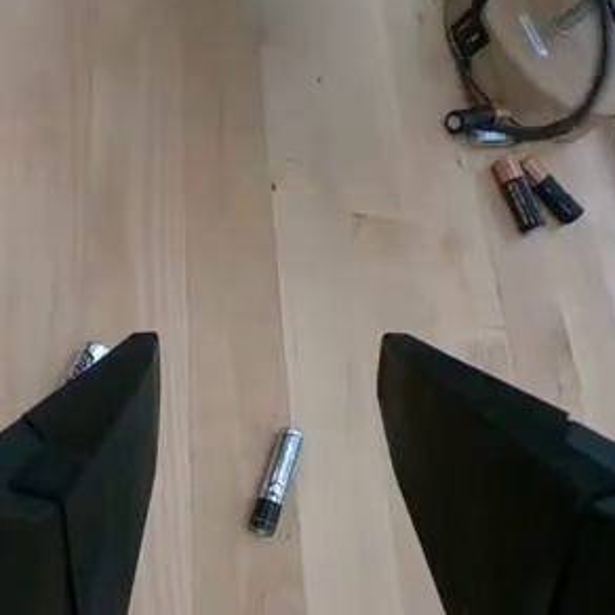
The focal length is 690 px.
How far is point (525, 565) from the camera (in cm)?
6.6
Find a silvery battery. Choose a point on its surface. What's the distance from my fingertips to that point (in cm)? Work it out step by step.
Where the fingertips would meet: at (274, 354), depth ~ 10.9 cm
Silvery battery: at (272, 481), depth ~ 27.4 cm
Ahead = object depth - fingertip depth = 27.4 - 10.9 = 16.5 cm
Right of the fingertips ~ 1.5 cm
Down from the fingertips ~ 7.9 cm
Straight-line distance = sqrt(ahead**2 + right**2 + down**2) = sqrt(16.5**2 + 1.5**2 + 7.9**2) = 18.4 cm
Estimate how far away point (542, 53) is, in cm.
43.6
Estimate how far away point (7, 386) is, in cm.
25.2
